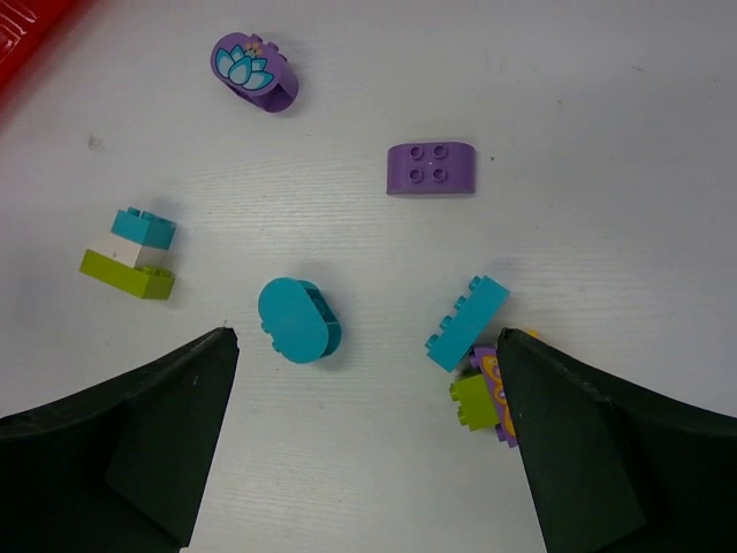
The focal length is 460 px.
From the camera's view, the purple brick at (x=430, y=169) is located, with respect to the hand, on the right.
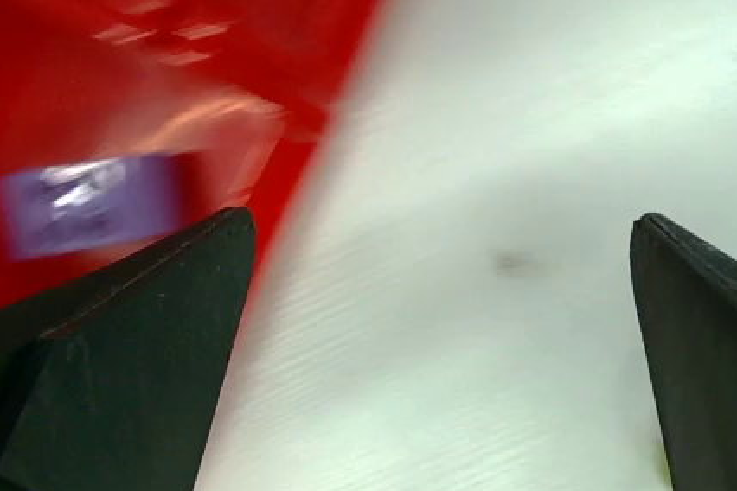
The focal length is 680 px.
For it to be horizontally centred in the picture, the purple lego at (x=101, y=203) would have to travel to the right.
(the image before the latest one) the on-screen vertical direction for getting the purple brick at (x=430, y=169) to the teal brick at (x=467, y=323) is down
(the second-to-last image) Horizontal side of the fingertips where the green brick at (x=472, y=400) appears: right
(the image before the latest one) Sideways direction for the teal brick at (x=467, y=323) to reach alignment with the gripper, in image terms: left.
